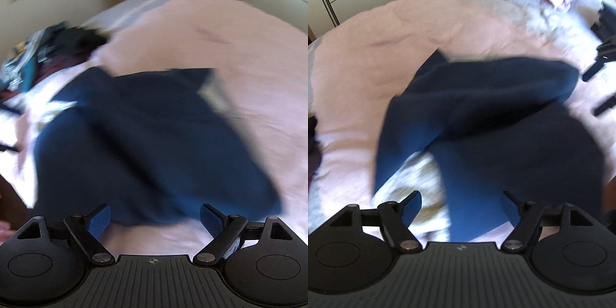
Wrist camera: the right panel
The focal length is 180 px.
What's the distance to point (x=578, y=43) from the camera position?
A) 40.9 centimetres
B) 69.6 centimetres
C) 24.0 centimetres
A)
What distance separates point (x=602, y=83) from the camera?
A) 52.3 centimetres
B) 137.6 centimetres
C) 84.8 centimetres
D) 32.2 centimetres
D)
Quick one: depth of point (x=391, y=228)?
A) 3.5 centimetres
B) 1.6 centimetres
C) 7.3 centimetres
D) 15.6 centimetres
C)
